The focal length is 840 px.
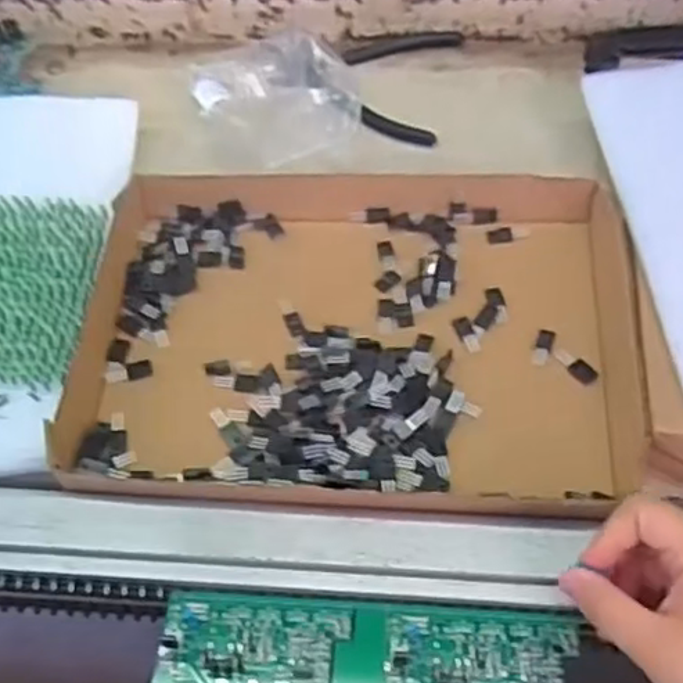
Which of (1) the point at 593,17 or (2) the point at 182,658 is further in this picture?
(1) the point at 593,17

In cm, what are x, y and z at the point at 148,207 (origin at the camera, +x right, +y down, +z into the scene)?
(-13.1, -8.9, 58.4)

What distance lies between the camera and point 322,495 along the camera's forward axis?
1.427 ft

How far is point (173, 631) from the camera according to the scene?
1.303 ft

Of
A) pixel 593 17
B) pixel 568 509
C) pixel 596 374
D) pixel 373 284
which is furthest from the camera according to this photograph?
pixel 593 17

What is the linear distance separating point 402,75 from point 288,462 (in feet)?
1.186

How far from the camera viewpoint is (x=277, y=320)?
0.532m

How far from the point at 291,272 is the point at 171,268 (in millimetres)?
79

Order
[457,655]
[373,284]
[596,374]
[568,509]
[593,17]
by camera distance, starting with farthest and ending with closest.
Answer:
[593,17] > [373,284] > [596,374] > [568,509] > [457,655]

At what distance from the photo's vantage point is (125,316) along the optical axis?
0.536m

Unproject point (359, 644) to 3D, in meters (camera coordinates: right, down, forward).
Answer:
(0.009, 0.148, 0.393)

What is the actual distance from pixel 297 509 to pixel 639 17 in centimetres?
48.6

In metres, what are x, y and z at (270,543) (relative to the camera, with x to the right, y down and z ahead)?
(-0.036, 0.103, 0.415)

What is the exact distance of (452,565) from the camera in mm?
411

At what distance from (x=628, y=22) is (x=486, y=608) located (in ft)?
1.602

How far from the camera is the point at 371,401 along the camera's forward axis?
48.3cm

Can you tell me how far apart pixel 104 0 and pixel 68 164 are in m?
0.165

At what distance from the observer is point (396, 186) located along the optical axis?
1.928ft

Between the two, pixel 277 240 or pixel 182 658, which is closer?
pixel 182 658

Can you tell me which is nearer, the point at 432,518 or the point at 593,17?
the point at 432,518

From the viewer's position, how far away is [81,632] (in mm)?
527

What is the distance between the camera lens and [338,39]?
2.322 ft

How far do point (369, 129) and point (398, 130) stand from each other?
22mm
